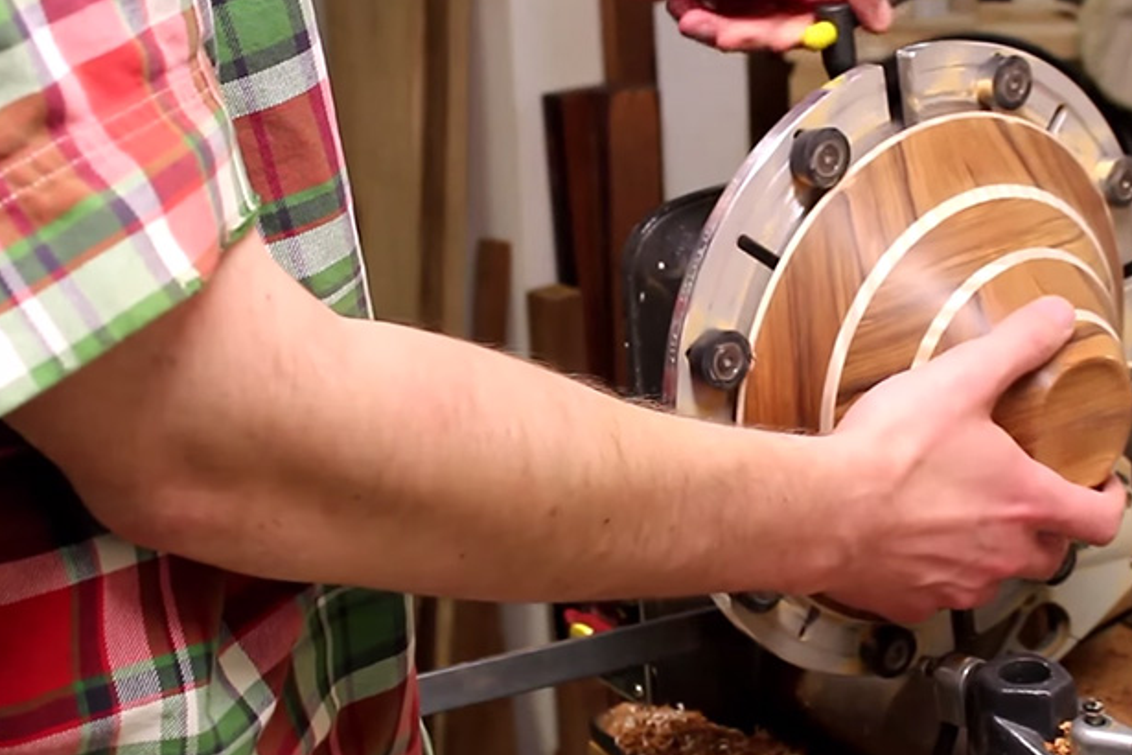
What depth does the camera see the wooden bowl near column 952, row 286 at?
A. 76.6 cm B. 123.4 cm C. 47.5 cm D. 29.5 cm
B
